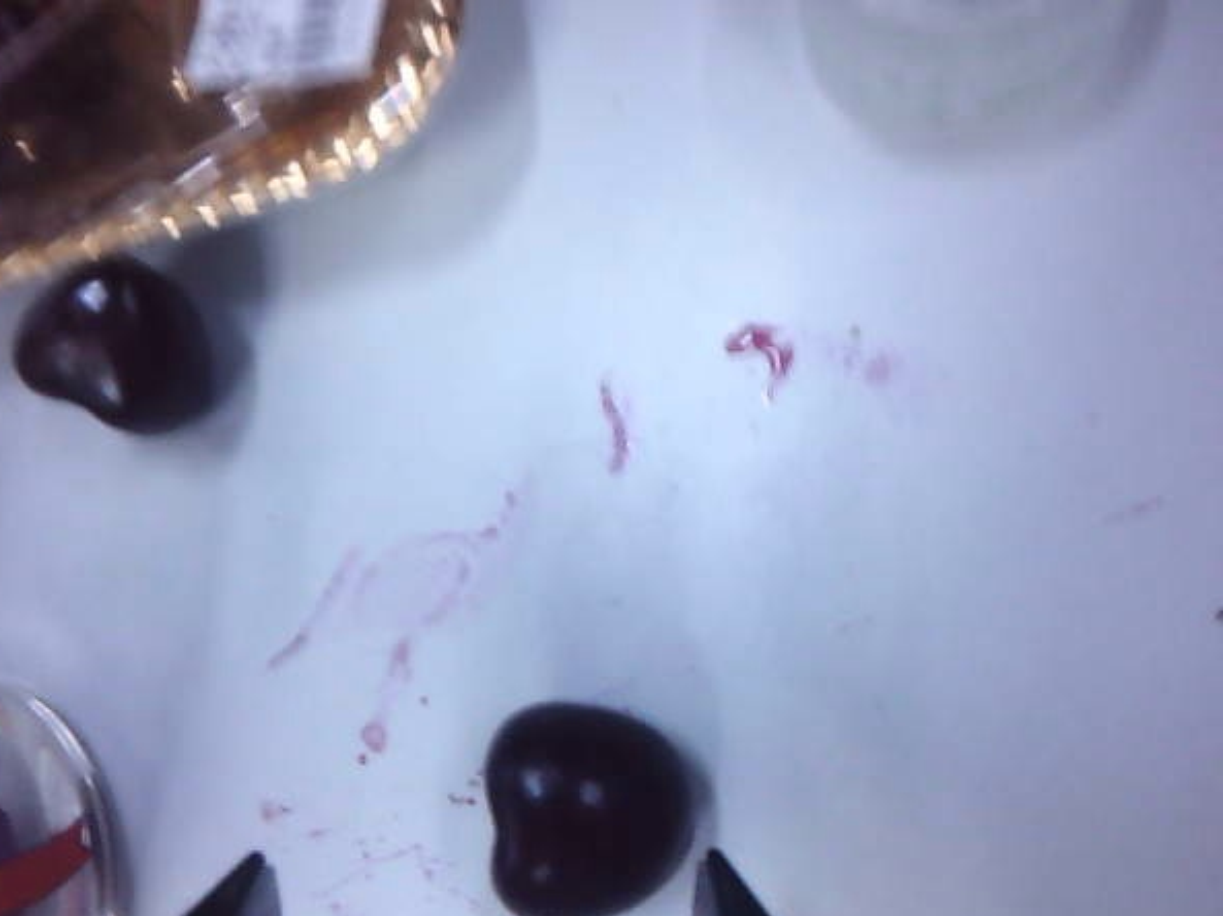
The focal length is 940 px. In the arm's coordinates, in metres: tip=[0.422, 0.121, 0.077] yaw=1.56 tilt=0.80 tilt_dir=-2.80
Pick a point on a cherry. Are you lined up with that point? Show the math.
Cherry: pixel (584, 809)
Where the gripper would land if lowered vertically: (566, 824)
Offset right in the image ≈ 0.002 m
Offset up in the image ≈ 0.002 m
Image right, in the arm's axes = (cos(yaw), sin(yaw)) = (cos(1.56), sin(1.56)) = (0.011, 1.000)
Image up, in the arm's axes = (-sin(yaw), cos(yaw)) = (-1.000, 0.011)
Move = offset right × image right + offset up × image up = 0.002 × (0.011, 1.000) + 0.002 × (-1.000, 0.011) = (-0.002, 0.002) m
Goal = tip + move = (0.422, 0.121) + (-0.002, 0.002) = (0.420, 0.123) m
Distance to move = √((-0.002)² + 0.002²) = 0.003 m
Lined up (within 0.02 m)? 0.003 < 0.02, so yes
